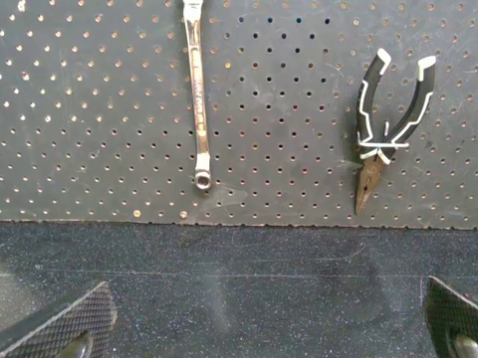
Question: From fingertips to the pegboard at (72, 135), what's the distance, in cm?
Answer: 31.3 cm.

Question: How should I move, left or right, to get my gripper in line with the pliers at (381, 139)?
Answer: Right.

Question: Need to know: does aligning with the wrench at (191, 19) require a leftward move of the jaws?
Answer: Yes.

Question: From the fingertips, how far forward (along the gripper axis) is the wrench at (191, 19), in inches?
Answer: 9.4 in.

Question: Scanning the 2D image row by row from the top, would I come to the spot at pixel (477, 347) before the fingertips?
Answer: No.

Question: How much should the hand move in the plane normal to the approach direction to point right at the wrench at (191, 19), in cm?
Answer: 7.6 cm to the left, 7.4 cm up.

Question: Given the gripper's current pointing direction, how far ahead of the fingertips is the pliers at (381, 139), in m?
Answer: 0.242 m.

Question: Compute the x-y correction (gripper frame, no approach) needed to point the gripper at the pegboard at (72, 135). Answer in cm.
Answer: 20.9 cm to the left, 3.2 cm down.

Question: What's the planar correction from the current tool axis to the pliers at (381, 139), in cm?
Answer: 10.5 cm to the right, 3.3 cm down.

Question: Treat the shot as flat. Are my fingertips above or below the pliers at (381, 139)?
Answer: Below.

